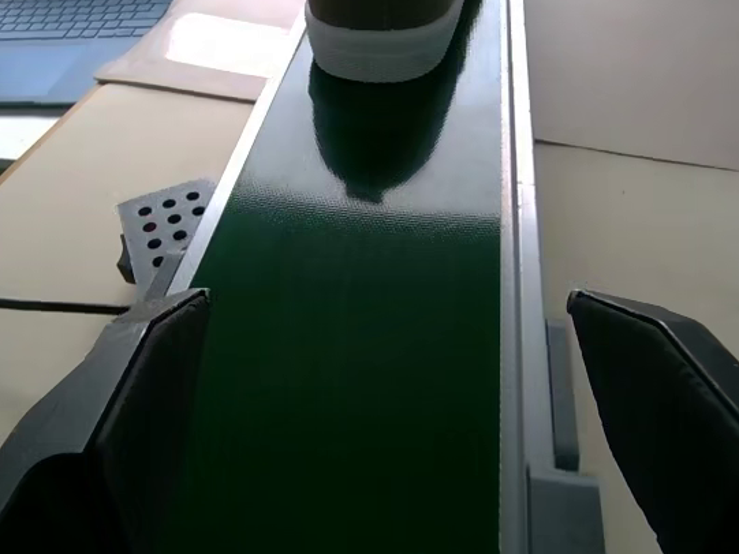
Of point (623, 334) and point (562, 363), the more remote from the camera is point (562, 363).
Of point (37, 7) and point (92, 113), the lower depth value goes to point (92, 113).
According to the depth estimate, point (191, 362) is 0.090 metres from the camera.
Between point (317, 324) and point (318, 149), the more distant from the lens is point (318, 149).
